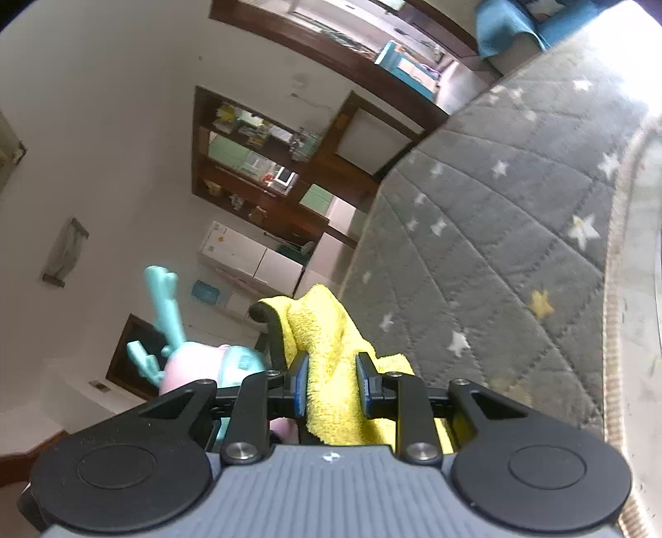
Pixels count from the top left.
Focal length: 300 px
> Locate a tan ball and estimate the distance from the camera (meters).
Tan ball not found.
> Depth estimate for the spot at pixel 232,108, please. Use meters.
2.74
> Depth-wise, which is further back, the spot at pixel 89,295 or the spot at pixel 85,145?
spot at pixel 89,295
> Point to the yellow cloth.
326,331
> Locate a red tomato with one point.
No red tomato in view.
